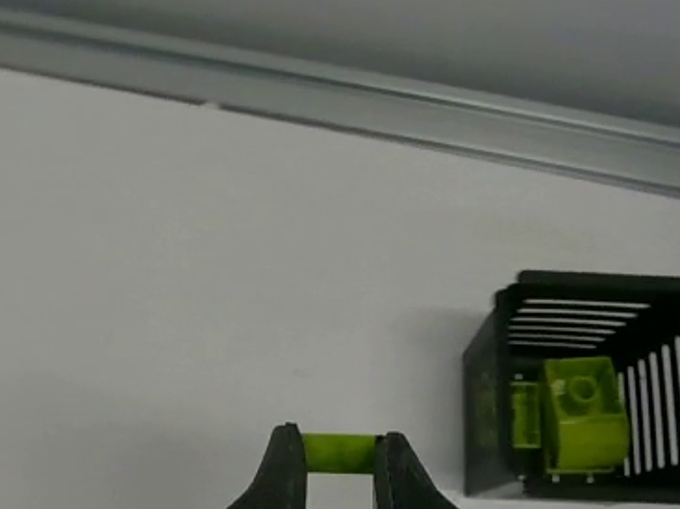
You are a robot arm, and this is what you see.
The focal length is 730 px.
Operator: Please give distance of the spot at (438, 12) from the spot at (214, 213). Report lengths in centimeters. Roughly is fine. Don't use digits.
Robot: Sixteen centimetres
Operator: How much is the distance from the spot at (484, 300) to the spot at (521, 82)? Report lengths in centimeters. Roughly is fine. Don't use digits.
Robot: Fourteen centimetres
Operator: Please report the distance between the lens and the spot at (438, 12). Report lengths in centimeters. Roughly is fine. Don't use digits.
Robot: Thirty-nine centimetres
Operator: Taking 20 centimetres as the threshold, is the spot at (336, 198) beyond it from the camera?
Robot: Yep
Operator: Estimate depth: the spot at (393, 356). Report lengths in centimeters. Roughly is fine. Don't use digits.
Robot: Thirty-seven centimetres
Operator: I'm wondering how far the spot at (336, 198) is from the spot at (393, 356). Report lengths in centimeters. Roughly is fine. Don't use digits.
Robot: Nine centimetres
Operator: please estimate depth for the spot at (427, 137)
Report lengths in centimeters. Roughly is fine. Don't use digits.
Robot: Forty-three centimetres
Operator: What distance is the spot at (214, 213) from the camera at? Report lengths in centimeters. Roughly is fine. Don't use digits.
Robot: Forty centimetres
